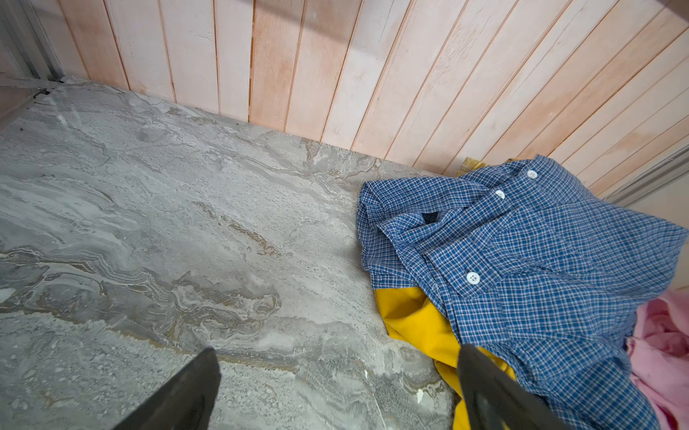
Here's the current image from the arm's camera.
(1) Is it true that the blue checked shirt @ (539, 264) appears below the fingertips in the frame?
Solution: No
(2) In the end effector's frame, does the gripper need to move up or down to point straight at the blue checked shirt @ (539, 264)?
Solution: Down
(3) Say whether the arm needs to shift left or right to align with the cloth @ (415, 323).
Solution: Right
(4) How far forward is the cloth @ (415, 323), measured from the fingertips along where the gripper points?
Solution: 11.6 cm
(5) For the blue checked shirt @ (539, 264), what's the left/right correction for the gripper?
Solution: Right: 21.7 cm
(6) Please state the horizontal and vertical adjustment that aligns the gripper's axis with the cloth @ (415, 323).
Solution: Right: 8.2 cm and down: 11.3 cm
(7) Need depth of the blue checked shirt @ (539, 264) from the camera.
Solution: 25.7 cm
